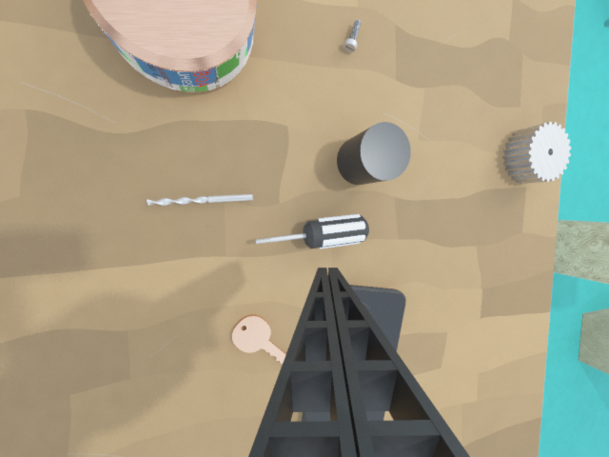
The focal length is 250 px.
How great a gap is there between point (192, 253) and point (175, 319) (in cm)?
4.7

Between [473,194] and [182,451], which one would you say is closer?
[182,451]

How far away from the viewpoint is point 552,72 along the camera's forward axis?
9.49 inches

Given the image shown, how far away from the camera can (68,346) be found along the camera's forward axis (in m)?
0.158

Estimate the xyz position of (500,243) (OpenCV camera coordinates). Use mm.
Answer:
(190, 14, 244)

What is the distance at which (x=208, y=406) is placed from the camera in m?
0.184

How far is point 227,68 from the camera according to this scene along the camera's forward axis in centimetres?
14.7

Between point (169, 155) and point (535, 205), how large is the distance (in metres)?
0.331

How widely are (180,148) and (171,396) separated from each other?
0.171m

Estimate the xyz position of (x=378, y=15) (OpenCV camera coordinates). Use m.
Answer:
(0.056, -0.161, 0.191)

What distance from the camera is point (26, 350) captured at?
0.152 m

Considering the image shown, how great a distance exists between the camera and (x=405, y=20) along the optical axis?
0.646 feet

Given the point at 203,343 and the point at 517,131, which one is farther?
the point at 517,131

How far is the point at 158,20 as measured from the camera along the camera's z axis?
4.91 inches

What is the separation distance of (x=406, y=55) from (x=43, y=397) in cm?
34.7

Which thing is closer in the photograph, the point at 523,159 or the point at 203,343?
the point at 203,343

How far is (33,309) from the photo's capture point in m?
0.151
